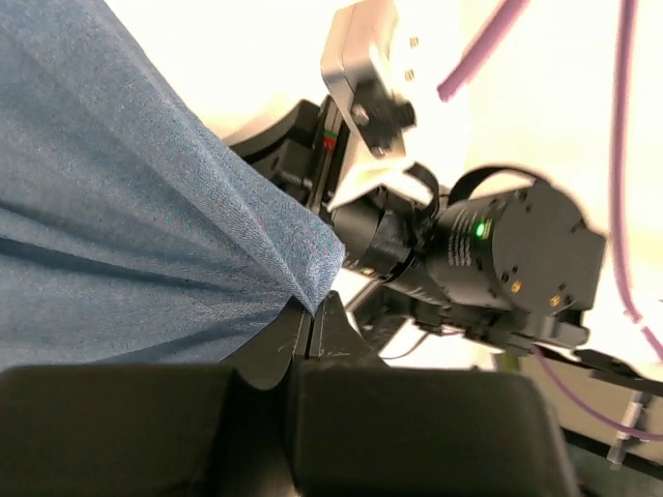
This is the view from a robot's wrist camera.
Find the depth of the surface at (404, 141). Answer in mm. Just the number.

162

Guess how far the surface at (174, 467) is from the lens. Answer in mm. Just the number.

29

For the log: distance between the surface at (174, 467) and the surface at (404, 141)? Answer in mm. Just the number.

151

